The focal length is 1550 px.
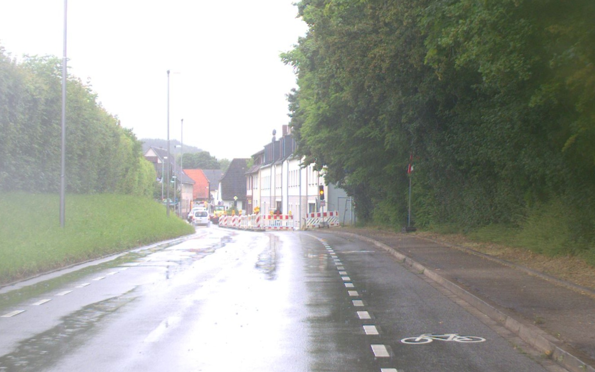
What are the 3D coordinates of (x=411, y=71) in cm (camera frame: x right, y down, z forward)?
(264, -263, 3575)

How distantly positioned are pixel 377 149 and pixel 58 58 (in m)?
13.3

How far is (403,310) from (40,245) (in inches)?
496

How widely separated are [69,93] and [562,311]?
33577mm

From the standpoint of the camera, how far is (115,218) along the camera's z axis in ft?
160

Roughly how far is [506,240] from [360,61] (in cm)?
766

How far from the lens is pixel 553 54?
2412 cm

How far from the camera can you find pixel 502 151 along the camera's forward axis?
33206 mm

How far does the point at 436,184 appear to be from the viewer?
55845 mm

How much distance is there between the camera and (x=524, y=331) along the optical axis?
51.1 feet

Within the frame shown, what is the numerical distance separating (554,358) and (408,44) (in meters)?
21.3

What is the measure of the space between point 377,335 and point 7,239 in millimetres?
14837

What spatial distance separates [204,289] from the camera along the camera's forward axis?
22924 mm

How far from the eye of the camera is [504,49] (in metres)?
24.3

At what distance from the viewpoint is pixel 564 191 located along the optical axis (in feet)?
103

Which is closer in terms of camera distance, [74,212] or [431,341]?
[431,341]

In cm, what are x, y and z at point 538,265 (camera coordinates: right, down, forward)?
(420, 138, 2681)

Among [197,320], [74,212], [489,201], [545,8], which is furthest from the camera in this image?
[74,212]

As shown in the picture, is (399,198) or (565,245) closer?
(565,245)

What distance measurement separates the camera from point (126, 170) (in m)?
74.4

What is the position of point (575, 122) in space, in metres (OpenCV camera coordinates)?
(4.49, -1.03, 24.96)

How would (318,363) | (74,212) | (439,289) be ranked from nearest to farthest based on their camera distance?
1. (318,363)
2. (439,289)
3. (74,212)
